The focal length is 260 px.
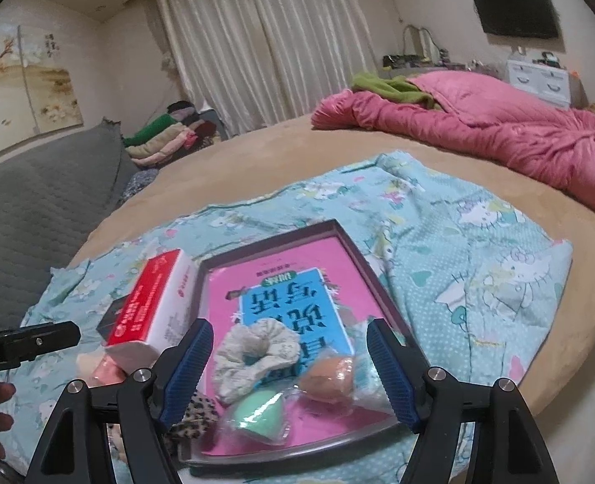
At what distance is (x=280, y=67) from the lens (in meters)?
2.35

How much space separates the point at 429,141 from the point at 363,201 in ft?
1.28

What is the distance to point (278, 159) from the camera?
875 millimetres

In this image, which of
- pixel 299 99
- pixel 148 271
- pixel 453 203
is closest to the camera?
pixel 148 271

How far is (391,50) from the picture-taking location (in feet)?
8.00

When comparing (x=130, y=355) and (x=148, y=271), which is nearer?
(x=130, y=355)

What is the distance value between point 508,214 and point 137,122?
120.50 inches

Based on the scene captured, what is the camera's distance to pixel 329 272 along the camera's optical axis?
13.45 inches

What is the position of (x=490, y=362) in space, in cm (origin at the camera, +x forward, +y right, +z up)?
(16.7, 17.8, -10.7)

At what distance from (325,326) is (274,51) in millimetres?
2949

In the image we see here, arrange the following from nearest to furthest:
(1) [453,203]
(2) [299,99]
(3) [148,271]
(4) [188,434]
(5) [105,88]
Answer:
(4) [188,434] < (3) [148,271] < (1) [453,203] < (5) [105,88] < (2) [299,99]

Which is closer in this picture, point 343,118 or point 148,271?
point 148,271

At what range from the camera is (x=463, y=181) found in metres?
0.41

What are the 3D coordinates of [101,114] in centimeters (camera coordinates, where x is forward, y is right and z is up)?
(157.4, -171.4, 116.4)

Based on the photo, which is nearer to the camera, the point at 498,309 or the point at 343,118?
the point at 498,309

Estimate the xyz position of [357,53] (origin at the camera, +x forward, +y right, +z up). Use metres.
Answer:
(2.423, 0.726, 2.259)

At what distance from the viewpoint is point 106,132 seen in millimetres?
1355

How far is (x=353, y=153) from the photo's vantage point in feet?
2.40

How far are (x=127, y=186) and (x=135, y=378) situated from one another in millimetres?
1743

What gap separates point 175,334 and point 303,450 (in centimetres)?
18.6

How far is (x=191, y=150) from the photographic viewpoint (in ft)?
5.86

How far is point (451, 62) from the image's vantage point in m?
1.79

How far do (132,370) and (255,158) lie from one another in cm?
90.4
